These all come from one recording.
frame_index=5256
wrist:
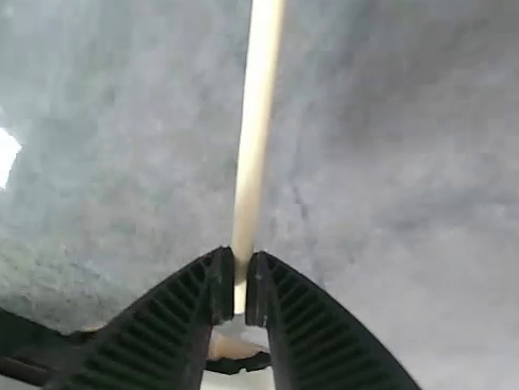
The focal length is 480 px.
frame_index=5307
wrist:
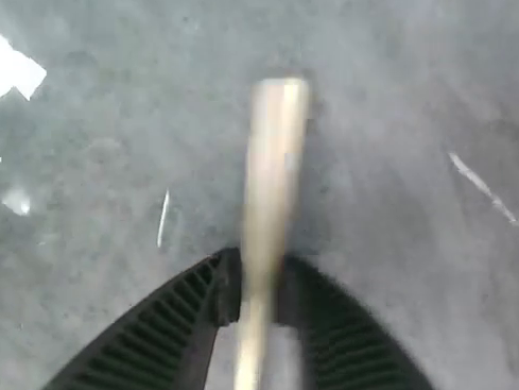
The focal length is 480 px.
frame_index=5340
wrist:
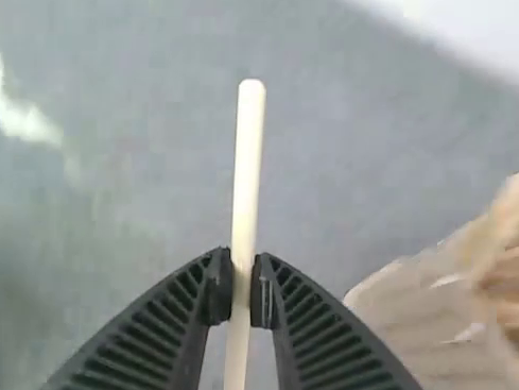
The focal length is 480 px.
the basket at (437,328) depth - 23.2 cm
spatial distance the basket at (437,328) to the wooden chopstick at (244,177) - 16.1 cm
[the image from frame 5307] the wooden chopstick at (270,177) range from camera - 11.2 cm
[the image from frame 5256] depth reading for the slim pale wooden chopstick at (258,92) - 10.3 cm
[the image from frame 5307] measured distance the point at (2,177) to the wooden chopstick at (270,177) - 6.2 cm
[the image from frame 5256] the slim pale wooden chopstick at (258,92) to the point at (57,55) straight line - 6.9 cm
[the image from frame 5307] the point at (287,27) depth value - 10.2 cm
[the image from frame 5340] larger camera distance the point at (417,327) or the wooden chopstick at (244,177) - the point at (417,327)
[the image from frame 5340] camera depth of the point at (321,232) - 37.0 cm
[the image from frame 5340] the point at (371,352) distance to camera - 9.1 cm
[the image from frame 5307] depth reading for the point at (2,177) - 11.3 cm
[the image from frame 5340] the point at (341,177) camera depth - 39.1 cm
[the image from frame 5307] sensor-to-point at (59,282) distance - 12.3 cm
